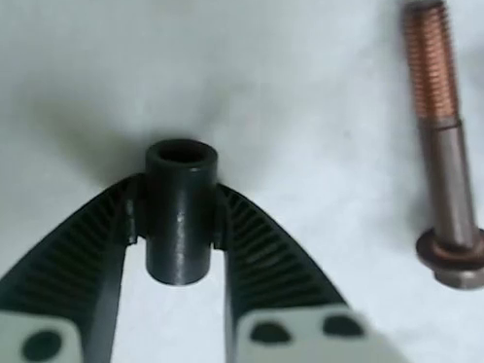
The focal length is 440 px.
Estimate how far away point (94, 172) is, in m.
0.131
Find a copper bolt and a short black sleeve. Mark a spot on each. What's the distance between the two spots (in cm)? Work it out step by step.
Copper bolt: pixel (446, 148), depth ≈ 11.4 cm
Short black sleeve: pixel (182, 178), depth ≈ 11.2 cm
Gap in the image plane ≈ 6.9 cm
Depth gap = 11.4 - 11.2 = 0.2 cm
Distance = √(gap in the image plane² + depth gap²) = √(6.9² + 0.2²) = 6.9 cm
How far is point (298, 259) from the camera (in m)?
0.098
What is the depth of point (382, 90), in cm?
12.0
